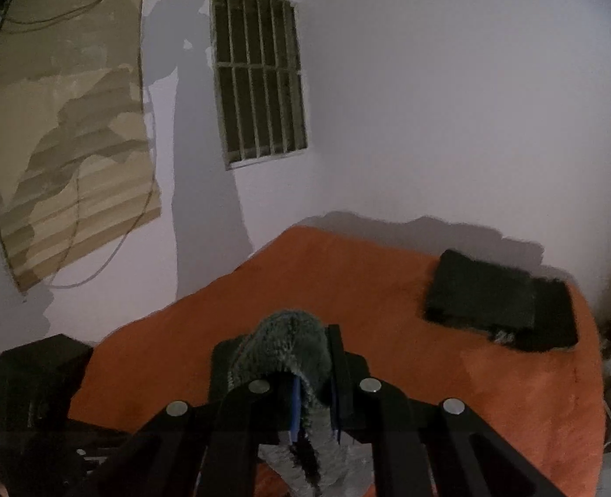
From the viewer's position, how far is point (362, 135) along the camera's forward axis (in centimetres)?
119.8

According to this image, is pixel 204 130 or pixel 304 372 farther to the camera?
pixel 204 130

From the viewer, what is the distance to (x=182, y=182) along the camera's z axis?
948mm

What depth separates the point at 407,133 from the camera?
106.3 centimetres

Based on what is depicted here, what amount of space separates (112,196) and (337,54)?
1.17m

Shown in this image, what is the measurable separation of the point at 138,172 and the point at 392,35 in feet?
3.87

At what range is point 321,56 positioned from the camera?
1.12m

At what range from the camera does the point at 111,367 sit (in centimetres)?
65.3

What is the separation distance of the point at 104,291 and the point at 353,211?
122.2 centimetres

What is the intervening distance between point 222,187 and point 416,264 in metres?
0.87

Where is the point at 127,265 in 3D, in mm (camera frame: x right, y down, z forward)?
(-666, 55, 850)

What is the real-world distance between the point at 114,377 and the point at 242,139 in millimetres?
1049

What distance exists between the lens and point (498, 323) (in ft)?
1.97

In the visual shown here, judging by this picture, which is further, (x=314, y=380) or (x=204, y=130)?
(x=204, y=130)

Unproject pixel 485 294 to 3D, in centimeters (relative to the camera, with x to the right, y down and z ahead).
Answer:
(55.1, 13.7, 68.3)

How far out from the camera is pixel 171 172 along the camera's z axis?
2.950ft

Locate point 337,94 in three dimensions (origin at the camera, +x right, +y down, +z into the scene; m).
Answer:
(0.151, -0.762, 1.176)

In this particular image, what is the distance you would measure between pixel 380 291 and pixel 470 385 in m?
0.46

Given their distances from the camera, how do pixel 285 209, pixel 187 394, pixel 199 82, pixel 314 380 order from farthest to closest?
pixel 285 209
pixel 199 82
pixel 187 394
pixel 314 380

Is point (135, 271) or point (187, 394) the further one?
point (135, 271)

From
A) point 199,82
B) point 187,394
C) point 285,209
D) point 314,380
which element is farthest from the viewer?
point 285,209

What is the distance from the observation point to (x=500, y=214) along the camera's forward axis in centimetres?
94.1

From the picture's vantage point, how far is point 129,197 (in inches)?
29.75
